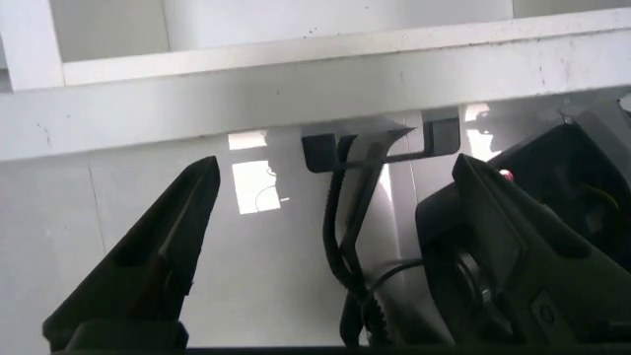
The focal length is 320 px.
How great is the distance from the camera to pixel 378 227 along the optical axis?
0.441 metres

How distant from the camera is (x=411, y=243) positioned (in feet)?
1.454

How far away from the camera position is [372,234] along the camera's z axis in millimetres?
443

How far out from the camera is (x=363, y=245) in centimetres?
44.9

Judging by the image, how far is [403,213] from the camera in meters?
0.438

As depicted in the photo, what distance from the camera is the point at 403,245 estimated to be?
0.443 metres

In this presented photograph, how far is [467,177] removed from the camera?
11.7cm
